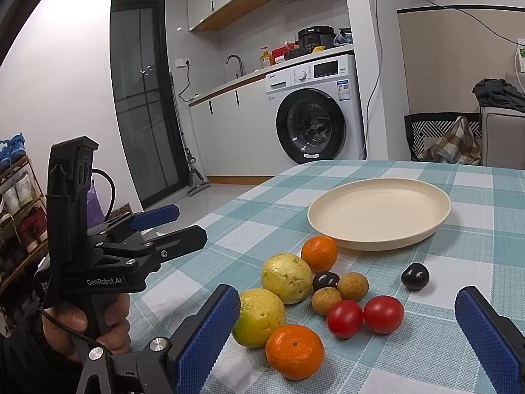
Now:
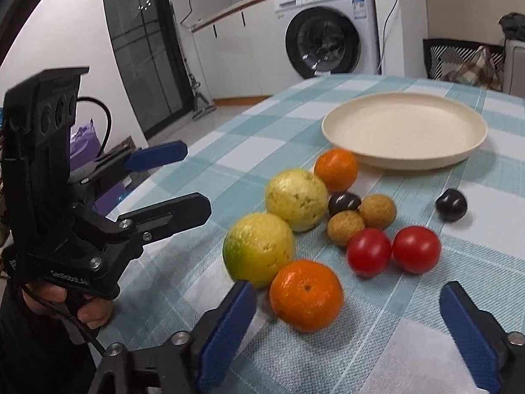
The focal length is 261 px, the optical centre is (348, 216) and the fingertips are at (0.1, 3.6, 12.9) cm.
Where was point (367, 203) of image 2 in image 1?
[343, 281]
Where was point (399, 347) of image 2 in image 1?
[371, 390]
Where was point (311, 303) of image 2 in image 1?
[297, 355]
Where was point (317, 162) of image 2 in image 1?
[303, 247]
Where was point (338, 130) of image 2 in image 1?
[321, 217]
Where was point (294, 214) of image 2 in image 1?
[284, 290]
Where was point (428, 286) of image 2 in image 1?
[394, 343]
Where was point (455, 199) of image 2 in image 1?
[418, 272]
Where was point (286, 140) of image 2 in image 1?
[277, 225]
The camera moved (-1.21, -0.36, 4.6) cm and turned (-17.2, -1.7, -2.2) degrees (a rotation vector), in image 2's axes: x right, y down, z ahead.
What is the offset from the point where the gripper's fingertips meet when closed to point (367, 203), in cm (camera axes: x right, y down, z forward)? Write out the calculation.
Match in image 1: (343, 281)
Lens distortion: small
Without the rotation = (343, 281) rotated by (17.2, 1.7, 2.2) degrees = (350, 201)
Disparity in x = 350 − 367 = -17 px
Pixels from centre = 350 − 348 = 2 px
Depth = (focal length × move right − pixels from centre × move ahead) ÷ disparity = (261 × (-1.21) − 2 × 4.6) ÷ (-17) = (-315.81 − 9.2) ÷ (-17) = -325.01 ÷ (-17) = 19.1 cm
Right of the camera = (x − centre x) × depth ÷ focal length = (367 − 348) × 19.1 ÷ 261 = 1.4 cm
Down from the camera = (y − centre y) × depth ÷ focal length = (203 − 216) × 19.1 ÷ 261 = -1.0 cm
Offset = (right, down, depth) − fingertips = (1.4, -1.0, 19.1) − (0.1, 3.6, 12.9) = (1.3, -4.6, 6.2) cm
Between the fingers? no
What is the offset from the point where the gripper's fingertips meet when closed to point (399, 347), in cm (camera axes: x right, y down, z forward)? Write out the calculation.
Match in image 1: (371, 390)
Lens distortion: too large to triangulate
Depth by eye ≈ 13.3 cm
Right of the camera ≈ 2.9 cm
Down from the camera ≈ 7.4 cm
Offset = (right, down, depth) − fingertips = (2.9, 7.4, 13.3) − (0.1, 3.6, 12.9) = (2.8, 3.8, 0.4) cm
Between the fingers? no
